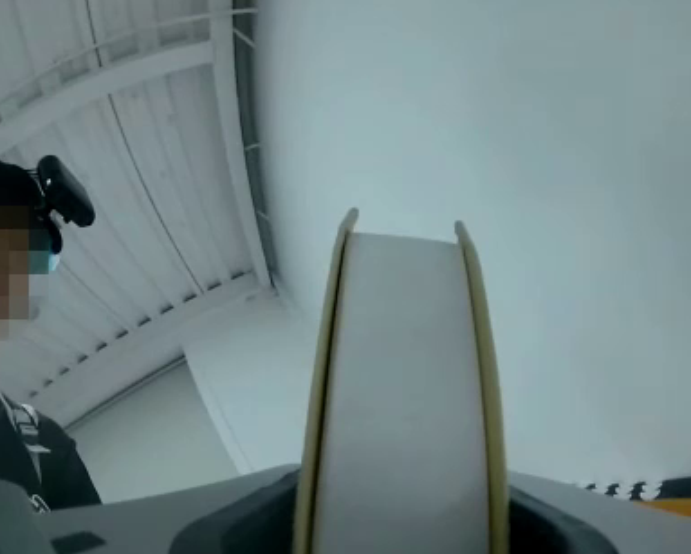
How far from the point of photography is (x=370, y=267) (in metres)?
0.101

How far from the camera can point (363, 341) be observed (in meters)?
0.083

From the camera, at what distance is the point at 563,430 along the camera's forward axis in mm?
228

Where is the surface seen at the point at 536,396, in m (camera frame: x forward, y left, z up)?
(0.275, -0.246, -0.151)

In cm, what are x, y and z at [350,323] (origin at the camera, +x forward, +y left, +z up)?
(8.8, -0.2, -1.5)

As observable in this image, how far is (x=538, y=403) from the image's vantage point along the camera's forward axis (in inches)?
10.72

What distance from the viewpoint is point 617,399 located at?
16.4cm

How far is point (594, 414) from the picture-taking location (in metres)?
0.189

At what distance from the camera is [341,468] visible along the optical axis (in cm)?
6.1

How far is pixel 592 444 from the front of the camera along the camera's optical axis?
0.185 m

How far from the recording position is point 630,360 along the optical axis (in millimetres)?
156
